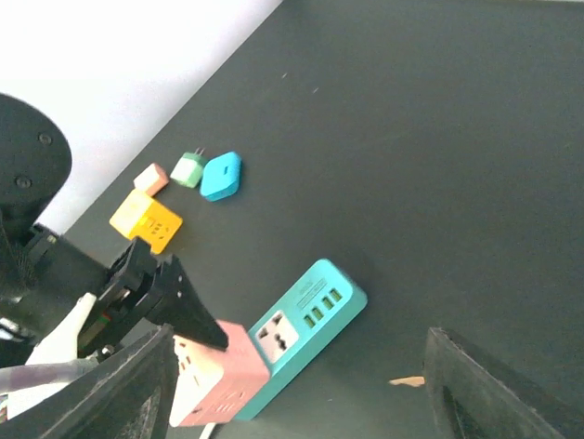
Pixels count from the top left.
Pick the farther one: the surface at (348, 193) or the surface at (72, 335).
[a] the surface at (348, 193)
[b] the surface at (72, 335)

a

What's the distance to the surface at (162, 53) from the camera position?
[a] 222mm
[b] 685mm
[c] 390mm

b

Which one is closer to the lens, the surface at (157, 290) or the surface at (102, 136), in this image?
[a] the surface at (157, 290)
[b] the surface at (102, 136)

a

